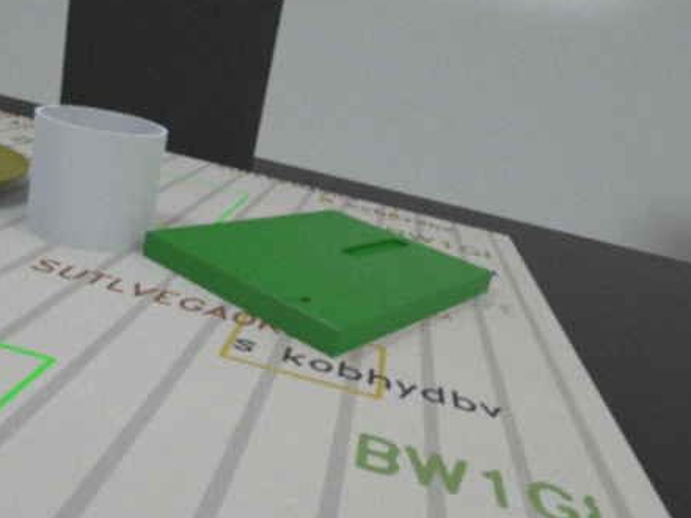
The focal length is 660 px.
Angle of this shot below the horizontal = 17 degrees
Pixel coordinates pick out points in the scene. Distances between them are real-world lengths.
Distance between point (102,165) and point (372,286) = 18.0 cm
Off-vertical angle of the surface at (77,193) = 0 degrees
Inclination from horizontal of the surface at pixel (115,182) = 90 degrees
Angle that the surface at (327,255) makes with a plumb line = 90 degrees
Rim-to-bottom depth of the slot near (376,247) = 0.5 cm
